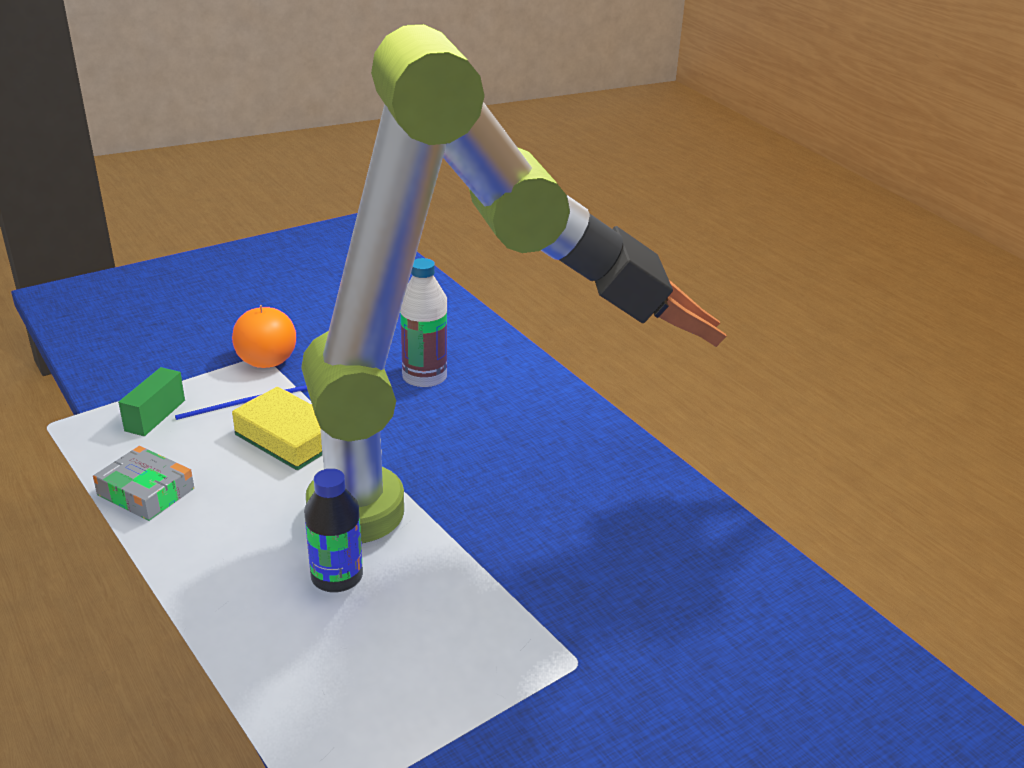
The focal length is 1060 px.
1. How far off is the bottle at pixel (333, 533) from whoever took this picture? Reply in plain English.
It's about 1.04 meters away.
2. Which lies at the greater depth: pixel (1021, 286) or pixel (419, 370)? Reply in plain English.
The farther one is pixel (1021, 286).
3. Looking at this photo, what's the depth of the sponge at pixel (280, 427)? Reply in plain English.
1.26 meters, roughly.
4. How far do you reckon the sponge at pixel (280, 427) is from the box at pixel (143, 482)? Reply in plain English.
Just about 0.17 meters.
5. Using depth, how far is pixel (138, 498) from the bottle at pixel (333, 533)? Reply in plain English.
Around 0.26 meters, point to point.
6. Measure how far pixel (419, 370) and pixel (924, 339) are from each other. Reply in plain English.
Around 2.33 meters, point to point.
